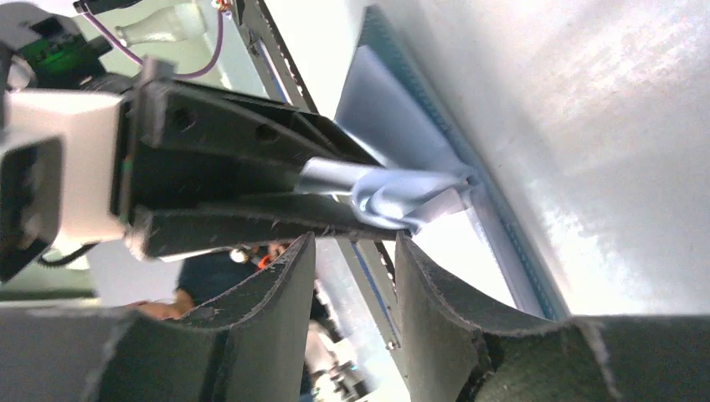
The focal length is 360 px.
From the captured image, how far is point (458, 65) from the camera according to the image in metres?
0.13

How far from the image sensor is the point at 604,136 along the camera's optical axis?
0.09 metres

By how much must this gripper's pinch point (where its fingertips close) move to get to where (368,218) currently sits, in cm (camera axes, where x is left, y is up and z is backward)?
(-0.7, 0.9, -2.0)

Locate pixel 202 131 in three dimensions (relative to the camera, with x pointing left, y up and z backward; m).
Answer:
(0.059, 0.026, -0.136)

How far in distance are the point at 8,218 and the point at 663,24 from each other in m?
0.18

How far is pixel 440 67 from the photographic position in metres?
0.14

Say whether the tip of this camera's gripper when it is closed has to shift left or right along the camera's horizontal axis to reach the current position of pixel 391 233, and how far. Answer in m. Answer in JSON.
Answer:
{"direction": "right", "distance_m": 0.019}

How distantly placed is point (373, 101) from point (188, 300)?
1136 millimetres

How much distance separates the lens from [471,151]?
13.6 centimetres

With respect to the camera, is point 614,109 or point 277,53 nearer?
point 614,109

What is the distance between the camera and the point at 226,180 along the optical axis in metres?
0.17

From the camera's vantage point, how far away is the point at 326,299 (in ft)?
2.46

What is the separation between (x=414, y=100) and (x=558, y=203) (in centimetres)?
6.3

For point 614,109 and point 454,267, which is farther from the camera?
point 454,267

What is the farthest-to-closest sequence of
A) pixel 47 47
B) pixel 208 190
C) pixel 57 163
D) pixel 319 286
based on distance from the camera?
1. pixel 319 286
2. pixel 47 47
3. pixel 208 190
4. pixel 57 163

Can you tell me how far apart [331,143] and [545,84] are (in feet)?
0.35

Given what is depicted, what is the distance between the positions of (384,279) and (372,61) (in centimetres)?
21.0

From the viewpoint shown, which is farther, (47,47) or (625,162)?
(47,47)

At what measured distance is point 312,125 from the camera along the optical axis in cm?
18.6

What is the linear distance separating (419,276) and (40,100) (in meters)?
0.14

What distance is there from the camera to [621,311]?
0.11 meters

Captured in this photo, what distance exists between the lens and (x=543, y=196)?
0.12 meters

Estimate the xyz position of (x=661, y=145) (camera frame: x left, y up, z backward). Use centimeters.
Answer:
(-6.7, 1.2, -7.9)

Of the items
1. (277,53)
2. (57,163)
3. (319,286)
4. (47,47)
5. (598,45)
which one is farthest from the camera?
(319,286)

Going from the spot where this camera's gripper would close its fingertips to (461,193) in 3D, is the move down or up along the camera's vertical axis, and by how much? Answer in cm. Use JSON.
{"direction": "up", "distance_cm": 2.0}

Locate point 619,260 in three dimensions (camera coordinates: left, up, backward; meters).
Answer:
(-0.073, -0.017, -0.100)

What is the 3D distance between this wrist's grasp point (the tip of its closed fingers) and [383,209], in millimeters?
24
